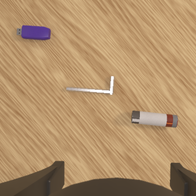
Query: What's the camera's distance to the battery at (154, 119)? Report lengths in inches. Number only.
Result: 8.6
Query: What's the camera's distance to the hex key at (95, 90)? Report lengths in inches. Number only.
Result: 9.2
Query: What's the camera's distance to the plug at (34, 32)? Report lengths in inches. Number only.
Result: 9.4
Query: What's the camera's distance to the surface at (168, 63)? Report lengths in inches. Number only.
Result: 9.1
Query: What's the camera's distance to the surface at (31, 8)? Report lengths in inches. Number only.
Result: 9.7
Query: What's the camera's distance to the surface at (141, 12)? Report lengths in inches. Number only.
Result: 9.2
